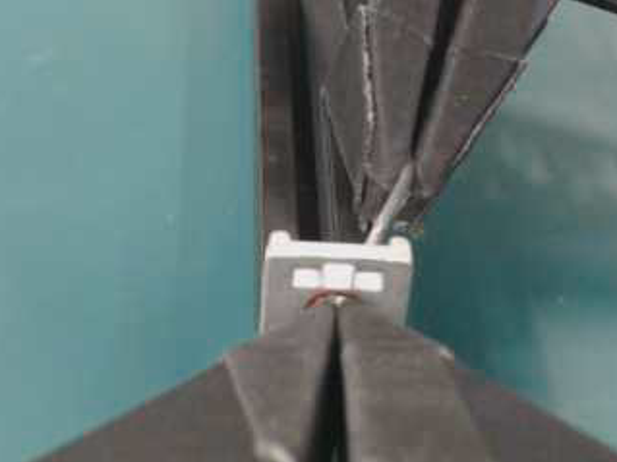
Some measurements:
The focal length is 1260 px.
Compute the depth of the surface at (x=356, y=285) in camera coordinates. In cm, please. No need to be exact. 18 cm.
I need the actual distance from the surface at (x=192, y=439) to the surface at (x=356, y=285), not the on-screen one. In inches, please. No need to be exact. 3 in.
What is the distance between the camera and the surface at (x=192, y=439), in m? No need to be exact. 0.09 m.
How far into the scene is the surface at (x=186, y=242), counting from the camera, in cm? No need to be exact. 26 cm.
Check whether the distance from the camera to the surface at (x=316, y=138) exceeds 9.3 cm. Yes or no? Yes.
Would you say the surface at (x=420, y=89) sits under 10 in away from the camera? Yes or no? Yes.
